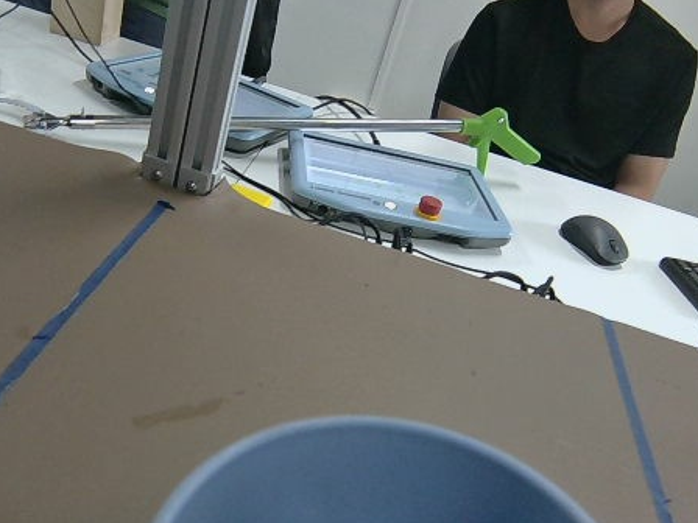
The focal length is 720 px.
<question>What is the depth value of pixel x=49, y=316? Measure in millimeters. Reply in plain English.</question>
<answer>Estimated at 446 mm.</answer>
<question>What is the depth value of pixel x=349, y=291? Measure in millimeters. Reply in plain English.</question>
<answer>Estimated at 579 mm.</answer>
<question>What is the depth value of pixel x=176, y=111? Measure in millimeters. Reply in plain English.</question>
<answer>Estimated at 598 mm.</answer>
